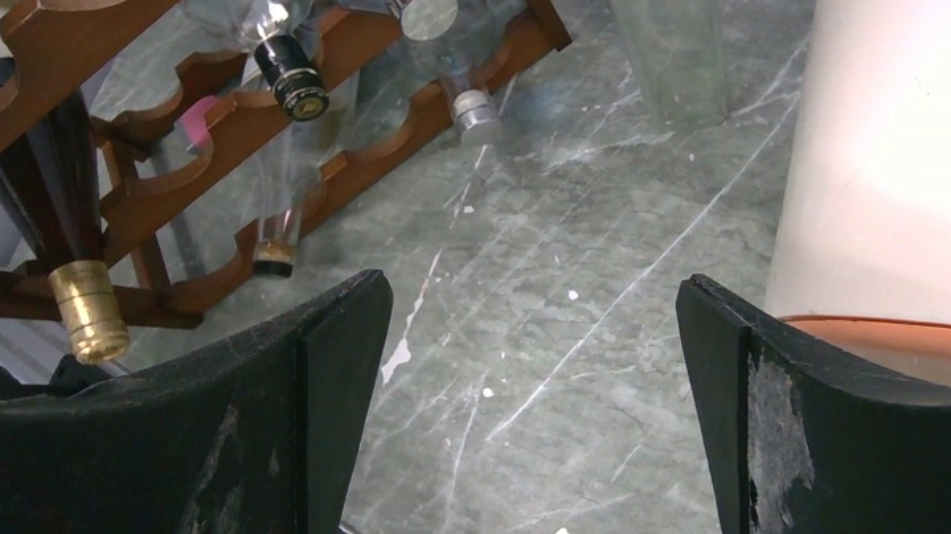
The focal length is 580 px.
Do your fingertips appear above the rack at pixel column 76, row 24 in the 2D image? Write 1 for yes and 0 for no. 0
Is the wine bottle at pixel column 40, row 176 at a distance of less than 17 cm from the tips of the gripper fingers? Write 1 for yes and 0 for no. 0
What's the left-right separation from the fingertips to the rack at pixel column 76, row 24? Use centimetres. 22.3 left
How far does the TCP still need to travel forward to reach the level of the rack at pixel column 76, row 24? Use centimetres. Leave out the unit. 16.0
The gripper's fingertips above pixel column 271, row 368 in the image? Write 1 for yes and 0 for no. 1
